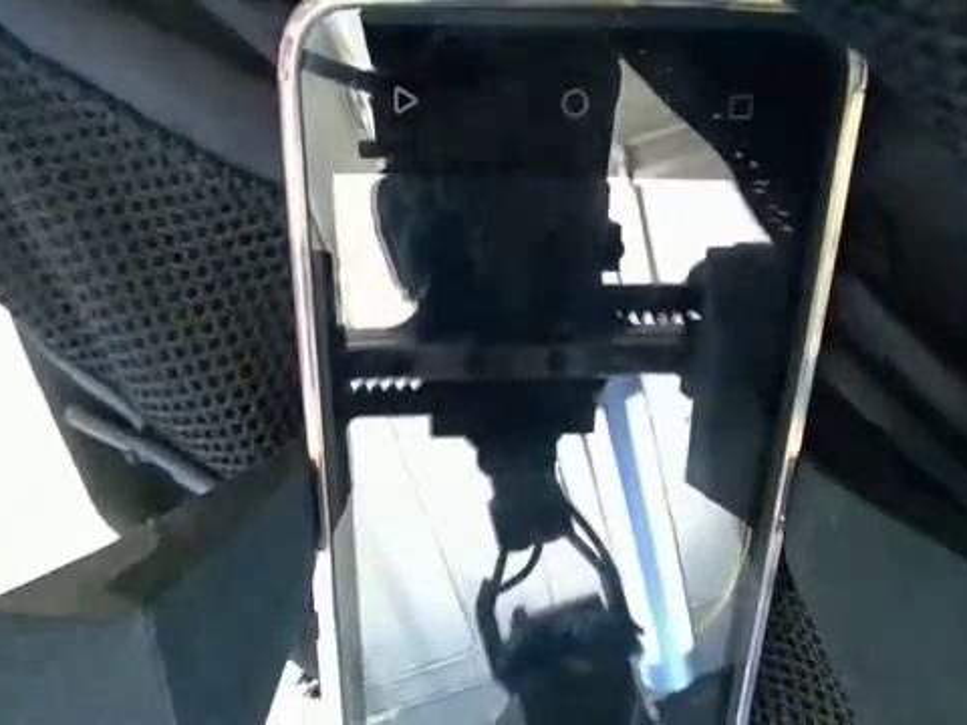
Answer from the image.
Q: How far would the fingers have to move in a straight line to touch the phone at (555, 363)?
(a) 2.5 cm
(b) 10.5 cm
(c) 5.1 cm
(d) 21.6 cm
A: a
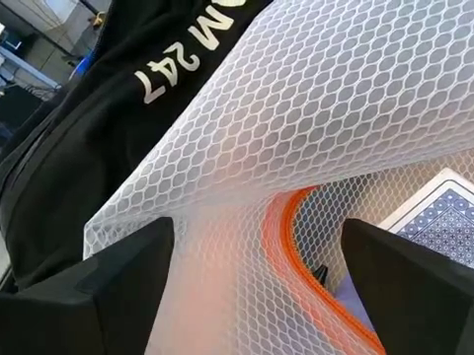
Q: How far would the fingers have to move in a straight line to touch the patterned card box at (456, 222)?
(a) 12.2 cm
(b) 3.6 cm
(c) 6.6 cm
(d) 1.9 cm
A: a
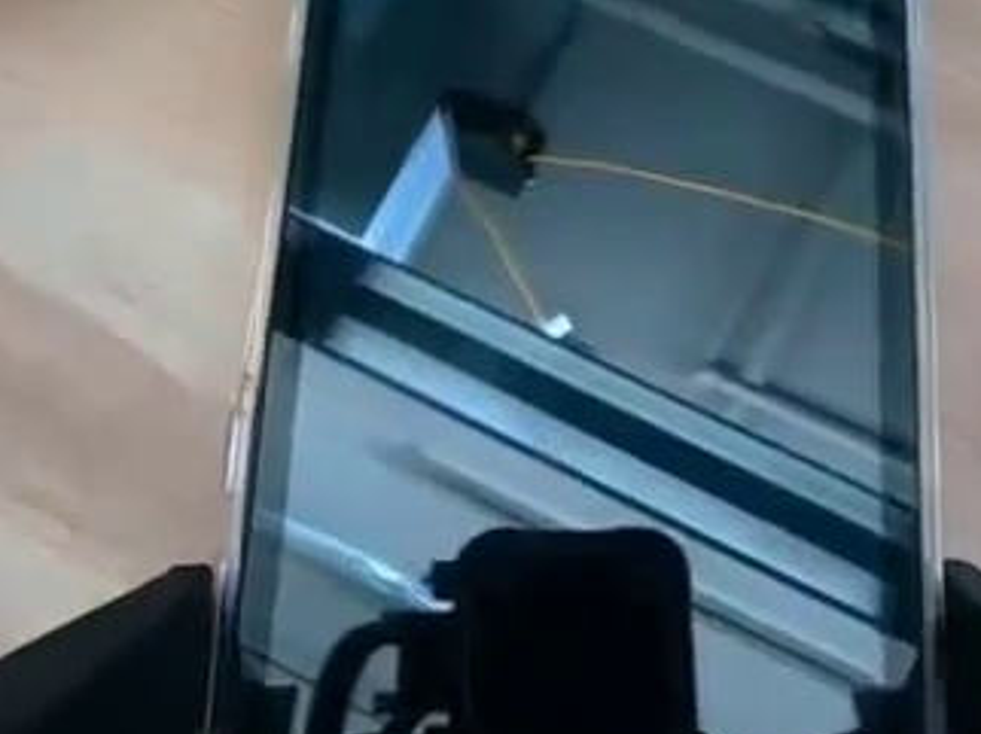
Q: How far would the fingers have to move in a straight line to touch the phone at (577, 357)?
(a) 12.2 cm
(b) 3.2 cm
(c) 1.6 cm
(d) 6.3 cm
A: b
